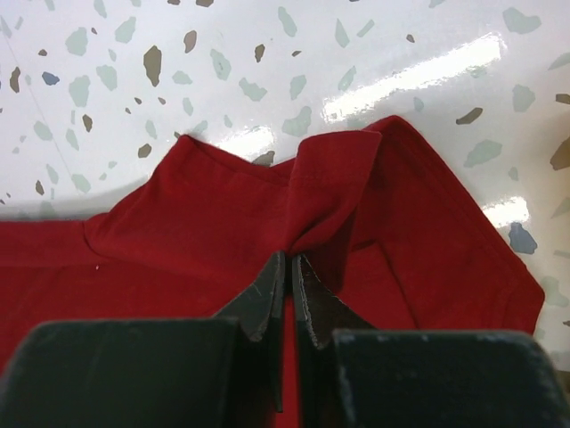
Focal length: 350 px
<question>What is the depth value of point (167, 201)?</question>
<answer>around 0.246 m</answer>
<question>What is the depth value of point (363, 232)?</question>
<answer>around 0.218 m</answer>
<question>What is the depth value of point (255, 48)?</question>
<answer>around 0.214 m</answer>
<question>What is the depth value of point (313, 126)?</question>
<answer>around 0.217 m</answer>
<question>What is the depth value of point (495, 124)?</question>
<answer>around 0.190 m</answer>
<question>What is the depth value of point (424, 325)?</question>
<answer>around 0.223 m</answer>
